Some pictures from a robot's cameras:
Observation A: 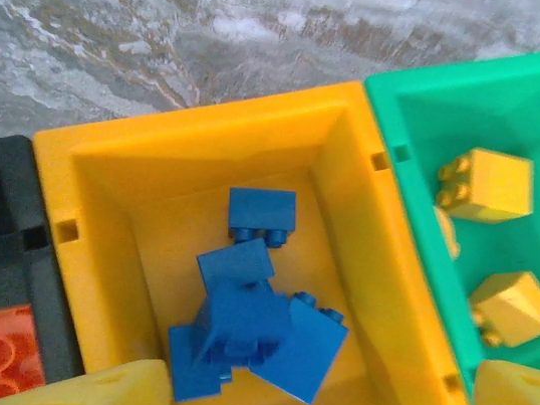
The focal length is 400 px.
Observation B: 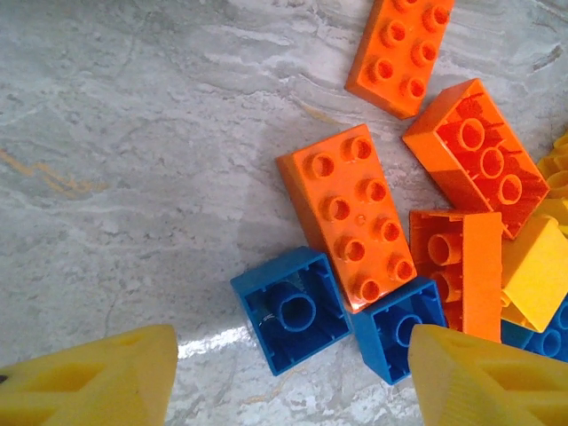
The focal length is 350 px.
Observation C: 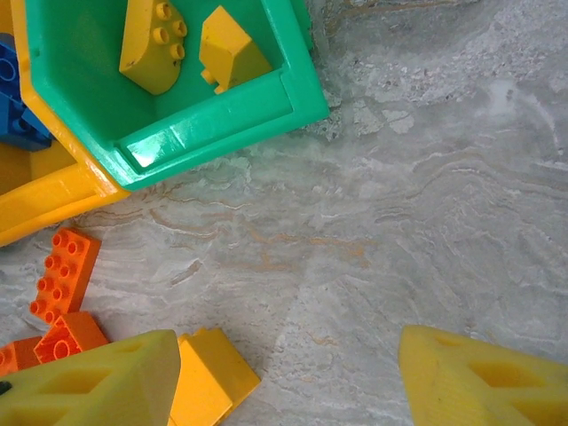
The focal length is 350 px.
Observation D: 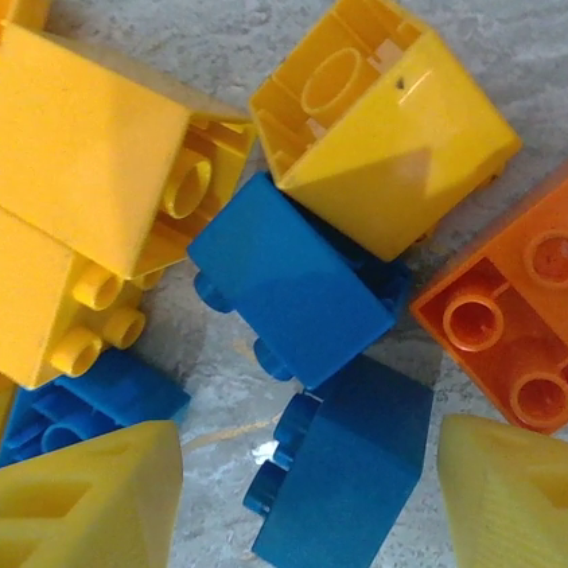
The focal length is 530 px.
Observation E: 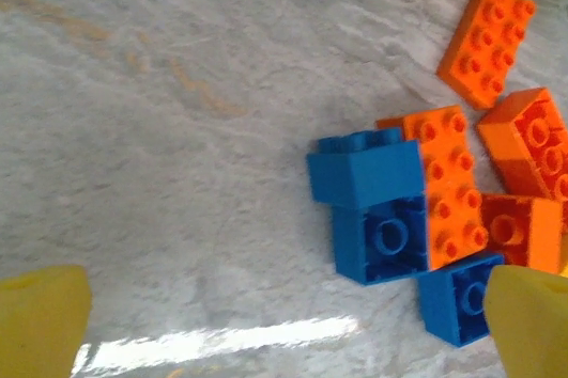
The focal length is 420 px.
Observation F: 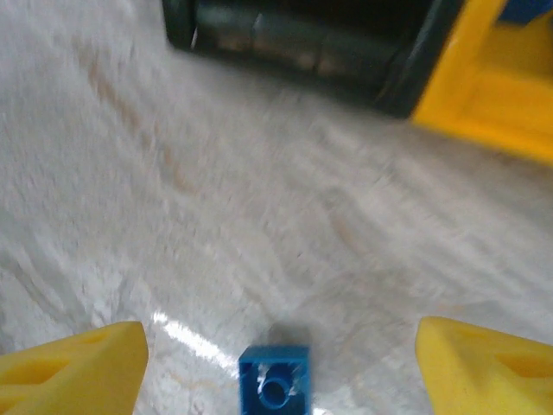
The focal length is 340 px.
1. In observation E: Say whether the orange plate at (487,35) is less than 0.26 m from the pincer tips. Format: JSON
{"value": true}
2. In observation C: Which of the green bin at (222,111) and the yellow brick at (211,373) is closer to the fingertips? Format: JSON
{"value": "yellow brick"}
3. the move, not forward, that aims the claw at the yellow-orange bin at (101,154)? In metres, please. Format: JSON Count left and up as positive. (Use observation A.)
{"left_m": 0.075, "up_m": 0.039}
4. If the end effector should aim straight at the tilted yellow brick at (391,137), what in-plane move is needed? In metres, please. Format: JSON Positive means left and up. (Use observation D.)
{"left_m": -0.012, "up_m": 0.053}
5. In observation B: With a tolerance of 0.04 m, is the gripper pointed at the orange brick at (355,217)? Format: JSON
{"value": true}
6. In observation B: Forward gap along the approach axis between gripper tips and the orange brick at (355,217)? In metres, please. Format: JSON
{"value_m": 0.044}
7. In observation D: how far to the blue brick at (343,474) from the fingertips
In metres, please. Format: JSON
{"value_m": 0.008}
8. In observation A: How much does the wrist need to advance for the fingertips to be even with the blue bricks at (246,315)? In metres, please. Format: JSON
{"value_m": 0.056}
